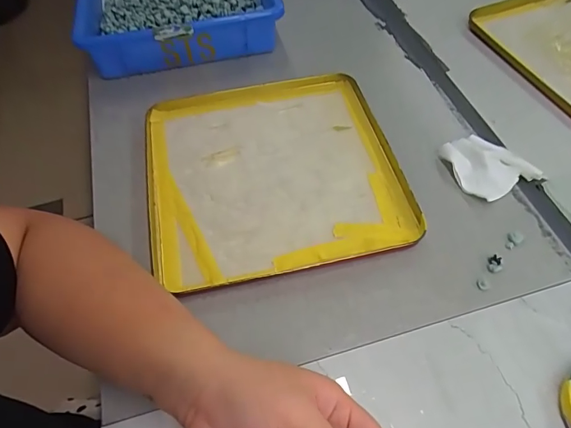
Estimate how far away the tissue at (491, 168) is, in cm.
42.4
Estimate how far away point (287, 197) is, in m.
0.425
